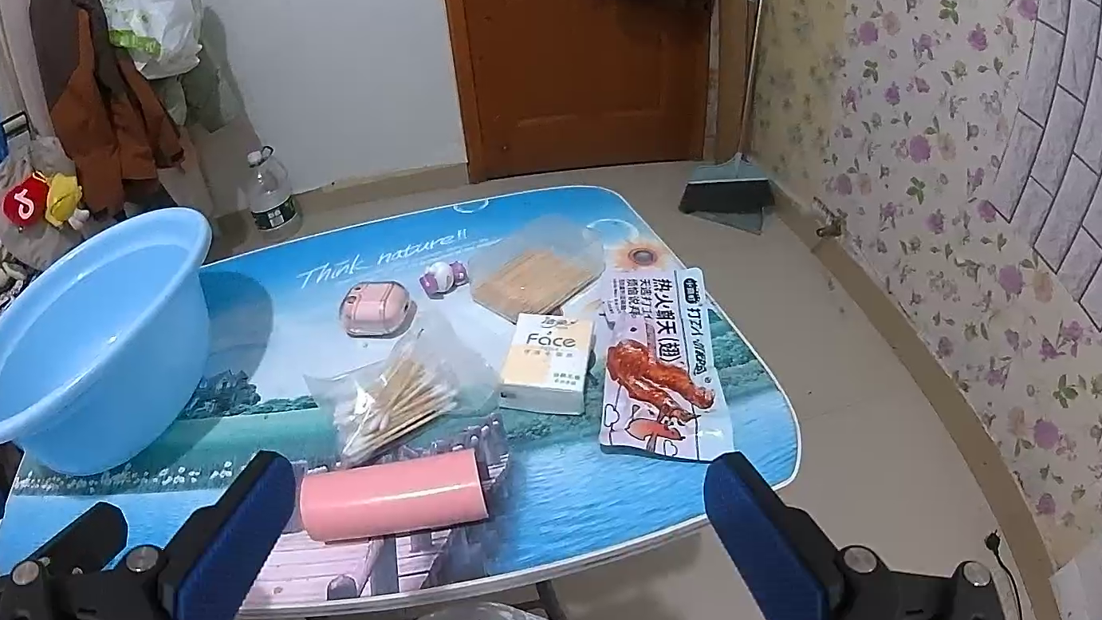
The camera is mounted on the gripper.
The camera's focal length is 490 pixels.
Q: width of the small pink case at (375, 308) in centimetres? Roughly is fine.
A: 5 cm.
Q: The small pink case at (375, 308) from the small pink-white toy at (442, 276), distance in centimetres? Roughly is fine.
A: 6 cm.
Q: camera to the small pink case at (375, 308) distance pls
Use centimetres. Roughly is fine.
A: 32 cm.
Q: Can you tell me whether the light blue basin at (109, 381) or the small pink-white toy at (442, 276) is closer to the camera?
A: The light blue basin.
